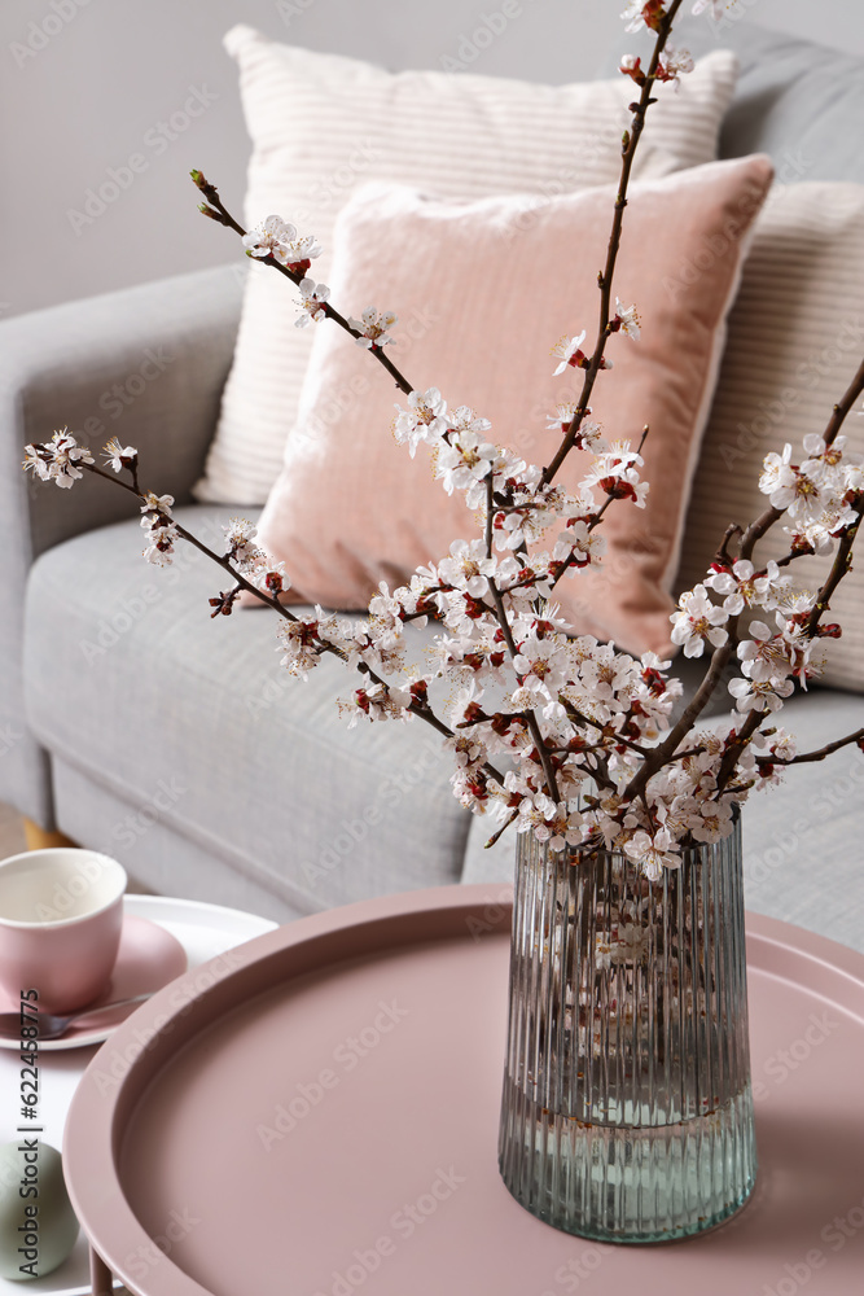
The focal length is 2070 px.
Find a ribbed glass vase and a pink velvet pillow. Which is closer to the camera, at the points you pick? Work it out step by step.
Ribbed glass vase: at (627, 1045), depth ≈ 111.2 cm
Pink velvet pillow: at (508, 370), depth ≈ 172.6 cm
Comparison: 111.2 < 172.6
Closer to the camera: ribbed glass vase
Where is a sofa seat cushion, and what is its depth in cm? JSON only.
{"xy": [227, 725], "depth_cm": 179.8}
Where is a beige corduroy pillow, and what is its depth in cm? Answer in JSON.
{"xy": [417, 150], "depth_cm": 198.6}
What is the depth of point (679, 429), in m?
1.719
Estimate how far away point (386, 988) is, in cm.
130.3
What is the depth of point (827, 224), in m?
1.766
